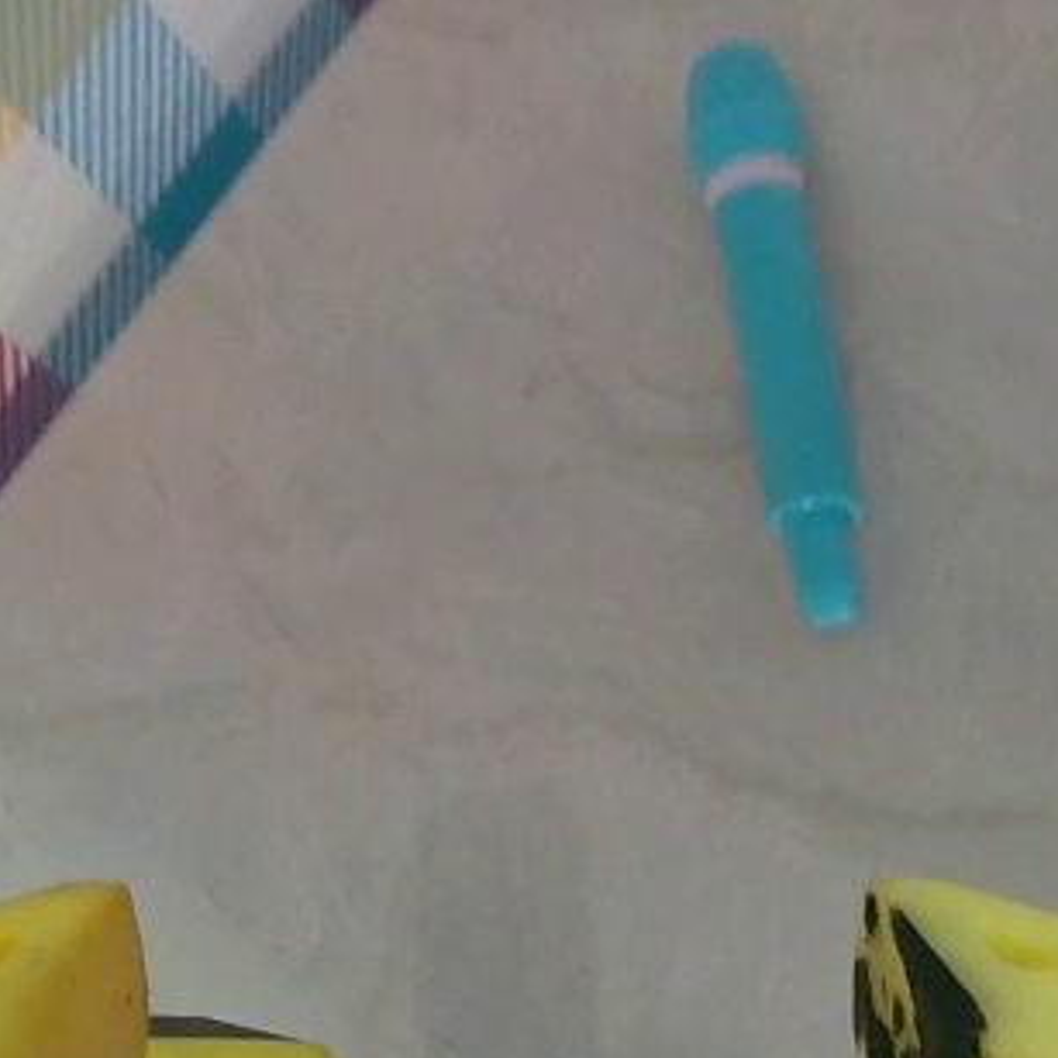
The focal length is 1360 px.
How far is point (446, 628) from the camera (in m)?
0.514
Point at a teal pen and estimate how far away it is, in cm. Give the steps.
Location: (746, 146)
Endpoints: (735, 343), (830, 327)
Size in the image = sqrt((830 - 735)**2 + (343 - 327)**2) = 96 px
Physical size ~ 3.4 cm
Depth = focal length * physical size / size in the image = 1360 * 3.4 / 96 = 48.2 cm
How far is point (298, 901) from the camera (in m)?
0.488
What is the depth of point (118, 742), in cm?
55.4
